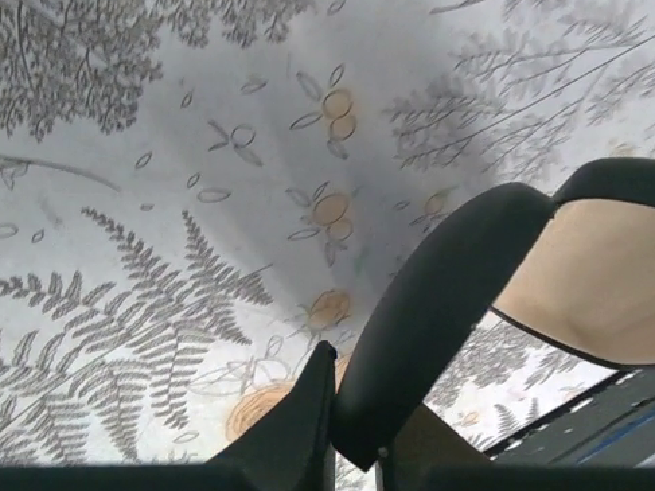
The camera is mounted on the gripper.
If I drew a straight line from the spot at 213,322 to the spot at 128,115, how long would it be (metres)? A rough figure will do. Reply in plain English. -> The real-world distance between the spot at 213,322 and the spot at 128,115 is approximately 0.08 m.
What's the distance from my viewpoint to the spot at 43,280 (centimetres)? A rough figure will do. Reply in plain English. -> Seen from the camera, the spot at 43,280 lies at a depth of 18 cm.
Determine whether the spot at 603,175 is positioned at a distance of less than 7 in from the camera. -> Yep.
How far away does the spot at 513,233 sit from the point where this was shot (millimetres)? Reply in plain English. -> From the viewpoint of this photo, the spot at 513,233 is 89 mm away.
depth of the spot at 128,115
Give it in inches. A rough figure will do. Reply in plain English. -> The distance between the lens and the spot at 128,115 is 6 in.
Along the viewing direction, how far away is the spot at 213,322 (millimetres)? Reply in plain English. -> From the viewpoint of this photo, the spot at 213,322 is 209 mm away.
